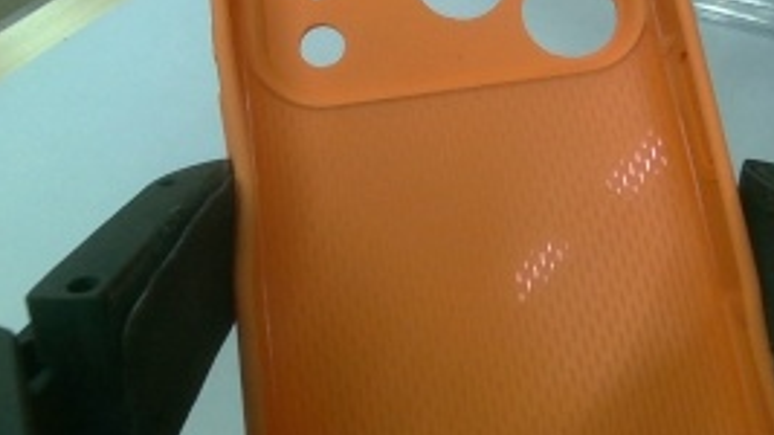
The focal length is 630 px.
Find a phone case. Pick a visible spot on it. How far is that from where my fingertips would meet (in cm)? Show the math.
Where the fingertips would meet: at (481, 193), depth ~ 11.2 cm
Phone case: at (505, 343), depth ~ 8.2 cm
Forward = object depth - fingertip depth = 8.2 - 11.2 = -3.0 cm
Right of the fingertips ~ 0.0 cm
Down from the fingertips ~ 1.8 cm
Total distance = sqrt(forward**2 + right**2 + down**2) = sqrt((-3.0)**2 + 0.0**2 + 1.8**2) = 3.5 cm
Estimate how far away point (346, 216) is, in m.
0.085
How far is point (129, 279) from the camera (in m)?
0.062
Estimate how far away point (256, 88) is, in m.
0.088
